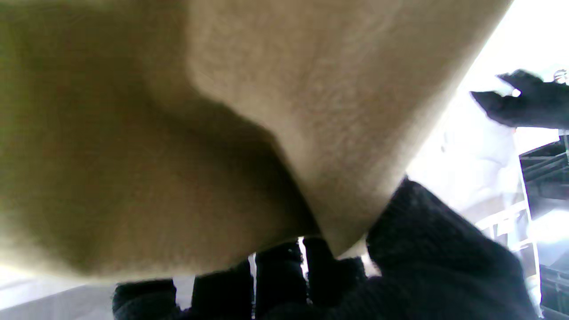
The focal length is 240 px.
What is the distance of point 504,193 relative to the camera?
3.141 feet

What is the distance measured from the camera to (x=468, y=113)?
87.8 cm

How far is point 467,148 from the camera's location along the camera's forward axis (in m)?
0.87

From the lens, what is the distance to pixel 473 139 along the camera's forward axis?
34.79 inches

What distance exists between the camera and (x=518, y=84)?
12.95 inches

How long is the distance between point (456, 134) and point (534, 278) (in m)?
0.81

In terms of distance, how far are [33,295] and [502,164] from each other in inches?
56.09

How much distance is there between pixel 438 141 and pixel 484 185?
0.31 metres

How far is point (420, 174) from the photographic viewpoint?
0.77 m

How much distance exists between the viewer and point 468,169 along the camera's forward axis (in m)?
0.87

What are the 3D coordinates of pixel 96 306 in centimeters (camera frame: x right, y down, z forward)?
(-31.7, 25.2, 41.7)

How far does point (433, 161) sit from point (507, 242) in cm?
56.1

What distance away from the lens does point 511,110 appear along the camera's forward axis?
34.2 centimetres

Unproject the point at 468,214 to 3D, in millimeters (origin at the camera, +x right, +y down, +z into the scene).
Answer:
(690, 189, 873)

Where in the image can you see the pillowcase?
(178,133)
